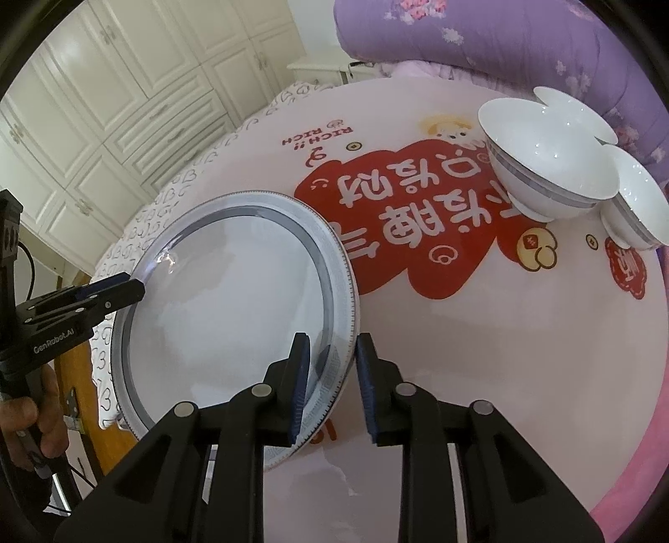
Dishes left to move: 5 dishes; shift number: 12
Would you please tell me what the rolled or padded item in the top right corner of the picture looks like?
Purple fabric with a floral pattern
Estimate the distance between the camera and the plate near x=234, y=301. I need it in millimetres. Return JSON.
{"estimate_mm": 165}
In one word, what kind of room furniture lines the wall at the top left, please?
Cabinets
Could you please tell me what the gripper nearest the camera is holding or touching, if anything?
The gripper's jaws are at the rim of a white plate with a silver-grey band.
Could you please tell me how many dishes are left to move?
There are 5 dishes left to move.
